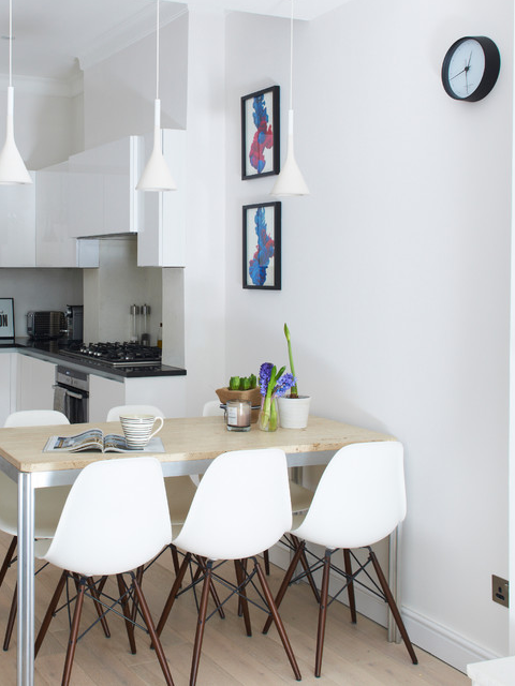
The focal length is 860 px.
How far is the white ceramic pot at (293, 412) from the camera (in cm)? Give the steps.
Endpoints: (276, 400), (311, 400)
Real span ≈ 14.0 cm
Apparent span = 311 − 276 = 35 px
Depth = focal length × real span / apparent span = 860 × 14.0 / 35 = 344.0 cm
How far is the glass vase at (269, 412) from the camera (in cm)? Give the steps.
Endpoints: (267, 393), (267, 431)
Real span ≈ 15.4 cm
Apparent span = 431 − 393 = 38 px
Depth = focal length × real span / apparent span = 860 × 15.4 / 38 = 348.5 cm
